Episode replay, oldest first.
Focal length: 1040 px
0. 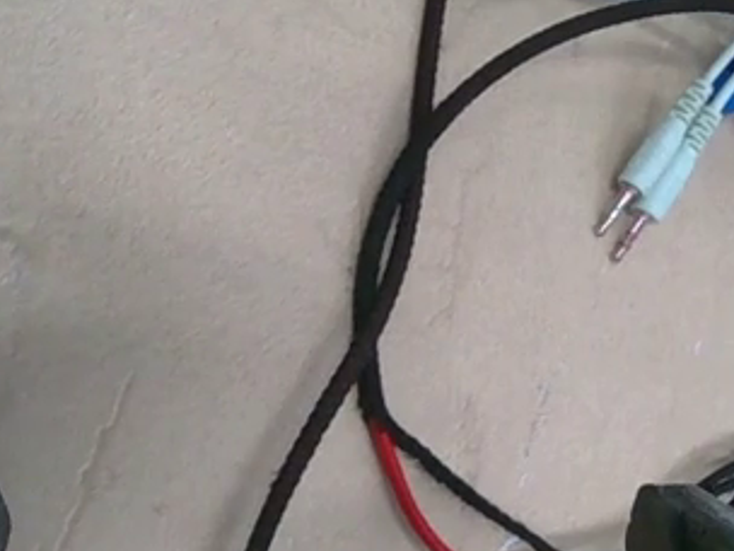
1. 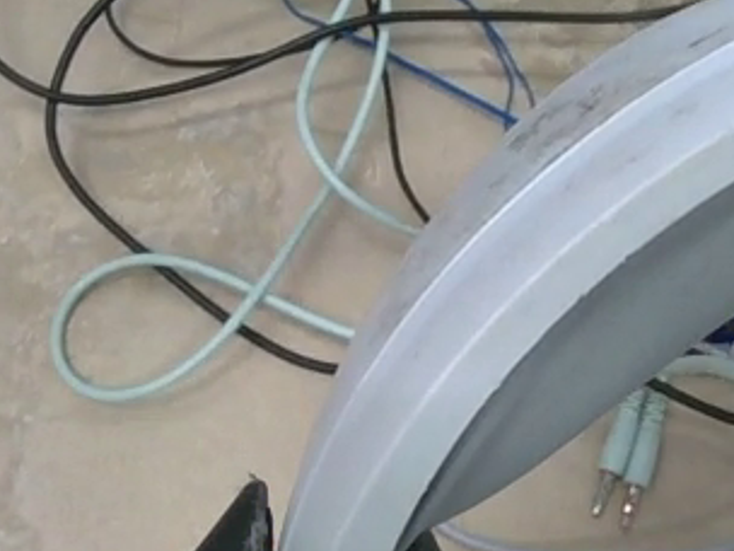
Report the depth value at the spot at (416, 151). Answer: 38.4 cm
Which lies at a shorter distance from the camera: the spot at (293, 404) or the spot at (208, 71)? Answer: the spot at (293, 404)
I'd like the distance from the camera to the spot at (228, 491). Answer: 32.3 cm
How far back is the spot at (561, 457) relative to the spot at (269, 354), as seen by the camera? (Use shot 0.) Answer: 4.6 cm
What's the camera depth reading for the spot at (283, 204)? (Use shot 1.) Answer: 37.0 cm
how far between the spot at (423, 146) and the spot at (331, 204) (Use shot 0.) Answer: 2.6 cm
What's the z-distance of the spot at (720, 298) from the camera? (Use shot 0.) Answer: 29.7 cm
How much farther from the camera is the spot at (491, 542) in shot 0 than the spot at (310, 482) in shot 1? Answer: 13.3 cm
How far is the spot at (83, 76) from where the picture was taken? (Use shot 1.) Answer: 38.8 cm
